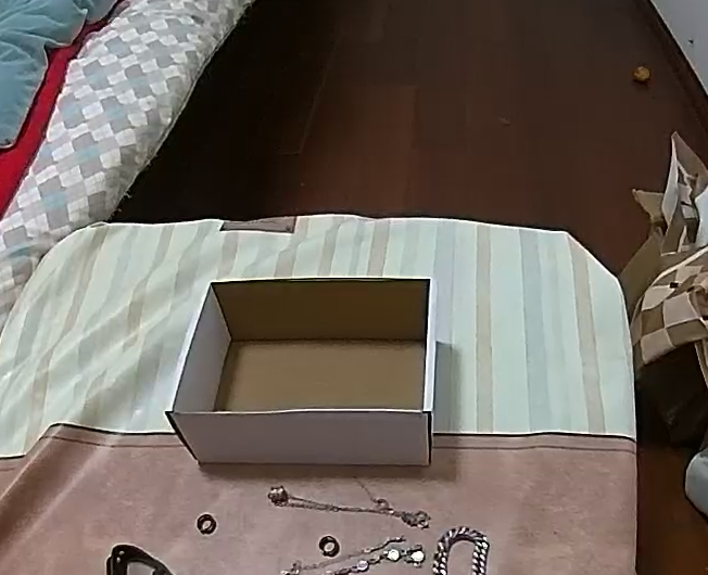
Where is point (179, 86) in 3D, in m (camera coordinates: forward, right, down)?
(0.959, -0.271, -0.310)

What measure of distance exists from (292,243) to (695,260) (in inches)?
22.35

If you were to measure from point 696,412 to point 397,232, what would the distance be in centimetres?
52.8

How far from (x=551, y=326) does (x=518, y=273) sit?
6.3 centimetres

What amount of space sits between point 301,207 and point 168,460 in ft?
3.080

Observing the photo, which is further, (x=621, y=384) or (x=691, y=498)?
(x=691, y=498)

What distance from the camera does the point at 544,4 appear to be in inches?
82.09

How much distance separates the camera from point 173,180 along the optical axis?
1.500m

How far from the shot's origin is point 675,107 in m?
1.608

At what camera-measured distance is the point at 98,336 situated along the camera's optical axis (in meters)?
0.579

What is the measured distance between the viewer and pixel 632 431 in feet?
1.518

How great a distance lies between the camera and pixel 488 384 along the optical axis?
1.649 feet

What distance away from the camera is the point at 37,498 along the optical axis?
46.9cm

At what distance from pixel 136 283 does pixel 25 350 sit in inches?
4.88

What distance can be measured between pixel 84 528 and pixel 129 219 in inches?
41.77

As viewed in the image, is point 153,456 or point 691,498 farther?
point 691,498

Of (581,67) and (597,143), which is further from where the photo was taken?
(581,67)

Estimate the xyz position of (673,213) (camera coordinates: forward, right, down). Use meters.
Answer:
(0.957, 0.480, -0.135)

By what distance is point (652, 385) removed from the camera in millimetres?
881

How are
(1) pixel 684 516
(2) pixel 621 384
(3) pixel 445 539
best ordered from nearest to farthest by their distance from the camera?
(3) pixel 445 539 → (2) pixel 621 384 → (1) pixel 684 516

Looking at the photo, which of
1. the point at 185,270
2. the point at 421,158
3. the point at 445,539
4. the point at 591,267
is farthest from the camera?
the point at 421,158

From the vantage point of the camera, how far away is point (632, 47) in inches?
73.36

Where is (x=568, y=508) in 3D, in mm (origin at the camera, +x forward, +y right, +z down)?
(424, 146, 150)
